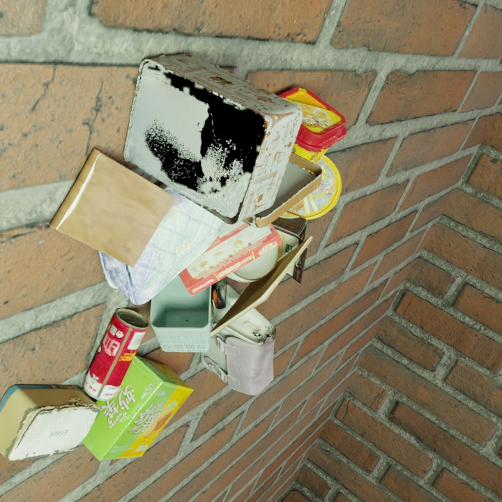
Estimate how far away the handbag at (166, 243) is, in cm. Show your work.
Edge pixels: (112, 287), (200, 206)
True span ≈ 15.9 cm
Span in the image = √((200 − 112)² + (287 − 206)²) = 120 px
Focal length ≈ 640 px
Depth = focal length × true span ÷ span in the image = 640 × 15.9 ÷ 120 = 84.8 cm
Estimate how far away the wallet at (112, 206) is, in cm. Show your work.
Edge pixels: (71, 186), (153, 234)
True span ≈ 10.8 cm
Span in the image = √((153 − 71)² + (234 − 186)²) = 95 px
Depth = focal length × true span ÷ span in the image = 640 × 10.8 ÷ 95 = 72.8 cm
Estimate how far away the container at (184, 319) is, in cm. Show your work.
Edge pixels: (178, 276), (178, 352)
True span ≈ 11.9 cm
Span in the image = 352 − 276 = 76 px
Depth = focal length × true span ÷ span in the image = 640 × 11.9 ÷ 76 = 100.2 cm
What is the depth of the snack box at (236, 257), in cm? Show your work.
Edge pixels: (180, 278), (273, 228)
True span ≈ 15.3 cm
Span in the image = √((273 − 180)² + (278 − 228)²) = 106 px
Depth = focal length × true span ÷ span in the image = 640 × 15.3 ÷ 106 = 92.4 cm
